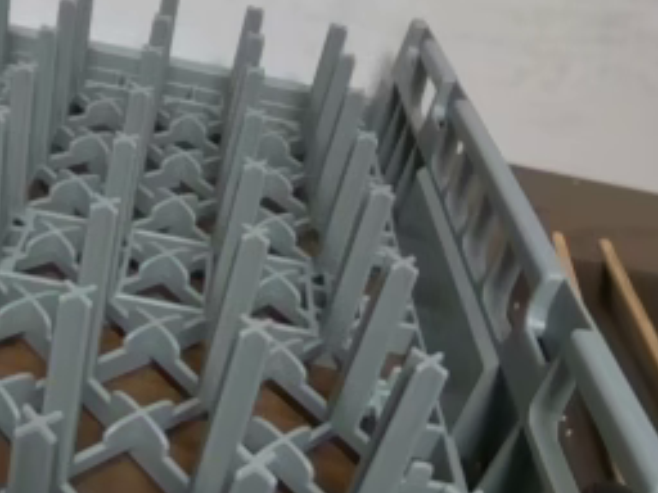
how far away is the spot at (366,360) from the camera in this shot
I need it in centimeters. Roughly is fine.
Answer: 32
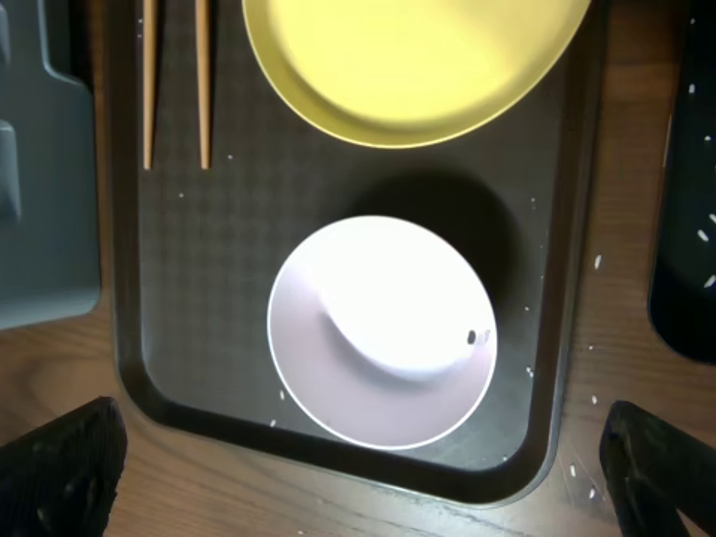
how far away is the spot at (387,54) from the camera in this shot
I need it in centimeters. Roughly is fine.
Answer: 26
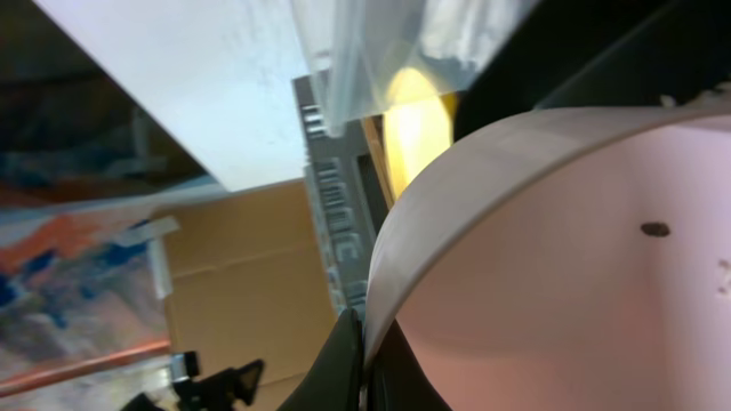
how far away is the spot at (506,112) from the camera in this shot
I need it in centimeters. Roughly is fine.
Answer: 18
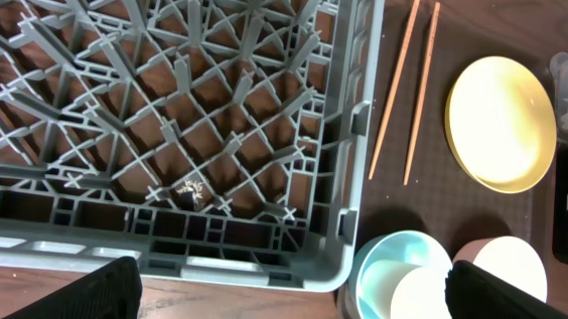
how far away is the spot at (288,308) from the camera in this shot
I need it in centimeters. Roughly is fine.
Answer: 35
